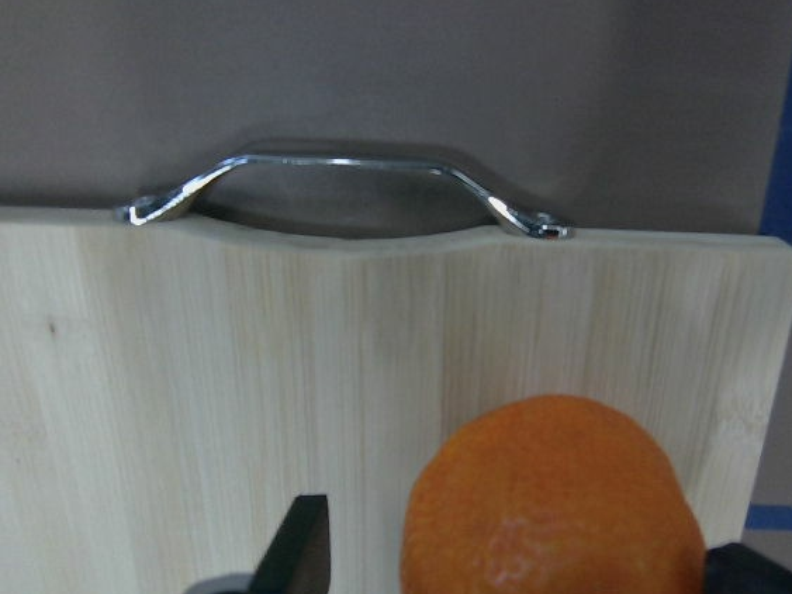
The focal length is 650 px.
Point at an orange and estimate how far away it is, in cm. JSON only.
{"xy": [552, 524], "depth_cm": 13.0}
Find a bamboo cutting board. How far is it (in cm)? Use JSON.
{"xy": [204, 372], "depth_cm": 18.5}
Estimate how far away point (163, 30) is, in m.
0.162
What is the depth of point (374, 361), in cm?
18.2
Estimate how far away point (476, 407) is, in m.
0.186
